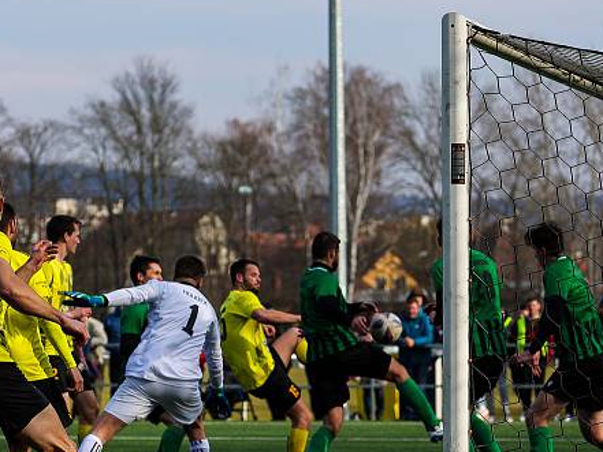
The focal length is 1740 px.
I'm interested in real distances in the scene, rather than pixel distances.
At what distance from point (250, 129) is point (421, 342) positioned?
43390mm

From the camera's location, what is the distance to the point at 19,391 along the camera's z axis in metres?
7.61

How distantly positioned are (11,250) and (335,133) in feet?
57.0

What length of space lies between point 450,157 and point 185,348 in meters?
3.27

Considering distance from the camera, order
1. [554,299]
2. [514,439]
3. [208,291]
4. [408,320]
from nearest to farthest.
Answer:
[554,299] → [514,439] → [408,320] → [208,291]

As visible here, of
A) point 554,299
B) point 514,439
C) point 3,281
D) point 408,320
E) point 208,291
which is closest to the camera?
point 3,281

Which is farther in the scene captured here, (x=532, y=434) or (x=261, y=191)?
(x=261, y=191)

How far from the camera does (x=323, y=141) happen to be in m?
62.0

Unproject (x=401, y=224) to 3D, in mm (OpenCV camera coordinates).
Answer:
(3828, -51, 66789)

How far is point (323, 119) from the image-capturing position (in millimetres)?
61694

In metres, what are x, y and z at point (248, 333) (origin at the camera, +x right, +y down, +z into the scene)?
(-0.42, 0.86, 13.77)

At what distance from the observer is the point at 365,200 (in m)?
63.5

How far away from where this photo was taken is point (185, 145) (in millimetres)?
68932

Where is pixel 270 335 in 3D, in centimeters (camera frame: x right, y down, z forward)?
(-28, 98, 1549)

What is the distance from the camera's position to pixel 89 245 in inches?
2892

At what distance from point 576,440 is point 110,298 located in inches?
437

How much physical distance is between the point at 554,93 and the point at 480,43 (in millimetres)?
1745

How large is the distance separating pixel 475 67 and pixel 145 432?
1445cm

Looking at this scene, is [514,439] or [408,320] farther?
[408,320]

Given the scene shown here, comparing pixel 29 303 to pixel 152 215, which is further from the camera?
pixel 152 215

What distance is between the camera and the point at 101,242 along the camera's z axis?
73.4m

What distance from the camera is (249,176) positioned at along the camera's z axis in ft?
225

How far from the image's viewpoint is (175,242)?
7294cm
